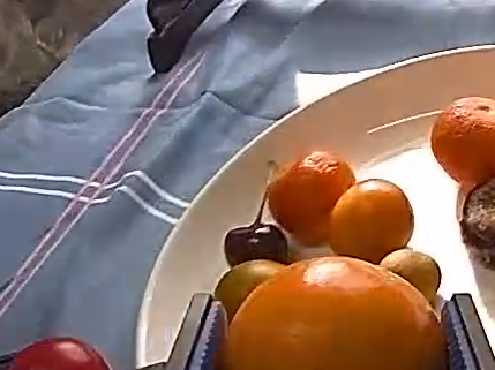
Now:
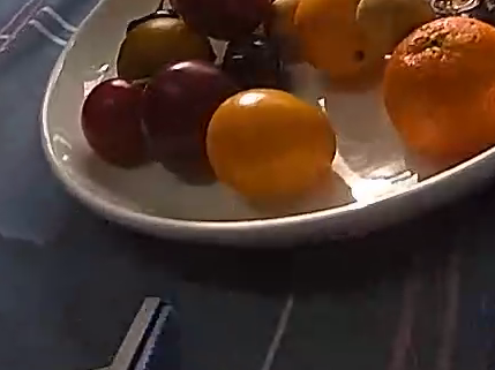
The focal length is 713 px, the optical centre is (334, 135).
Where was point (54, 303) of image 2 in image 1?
out of view
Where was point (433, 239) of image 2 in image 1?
out of view
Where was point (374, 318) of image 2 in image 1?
out of view
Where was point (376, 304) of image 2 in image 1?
out of view
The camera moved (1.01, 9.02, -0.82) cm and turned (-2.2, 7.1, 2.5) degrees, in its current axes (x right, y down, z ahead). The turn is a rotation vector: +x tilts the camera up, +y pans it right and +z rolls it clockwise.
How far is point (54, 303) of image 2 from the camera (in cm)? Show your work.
Same point in image 1: out of view, so can't triangulate
Estimated depth: about 24.5 cm
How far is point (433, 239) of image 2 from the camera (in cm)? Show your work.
Same point in image 1: out of view, so can't triangulate
Estimated depth: about 21.7 cm
